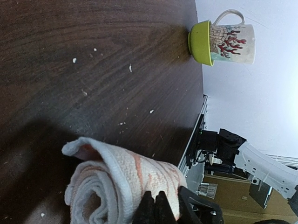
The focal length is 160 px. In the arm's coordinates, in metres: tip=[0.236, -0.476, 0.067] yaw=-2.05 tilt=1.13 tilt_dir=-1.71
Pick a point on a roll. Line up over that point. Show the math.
Roll: at (112, 187)
Going straight down, the gripper lands at: (92, 175)
Offset right in the image ≈ -0.025 m (as if seen from straight overhead; perspective puts the point's pixel right of the landing spot)
Offset up in the image ≈ 0.018 m (as if seen from straight overhead; perspective puts the point's pixel below the landing spot)
Image right, in the arm's axes = (cos(yaw), sin(yaw)) = (cos(-2.05), sin(-2.05)) = (-0.461, -0.887)
Image up, in the arm's axes = (-sin(yaw), cos(yaw)) = (0.887, -0.461)
Move = offset right × image right + offset up × image up = -0.025 × (-0.461, -0.887) + 0.018 × (0.887, -0.461) = (0.027, 0.014) m
Goal = tip + move = (0.236, -0.476) + (0.027, 0.014) = (0.263, -0.462) m
Distance to move = √(0.027² + 0.014²) = 0.030 m
Lined up before moving (within 0.02 m)? 0.030 ≥ 0.02, so no
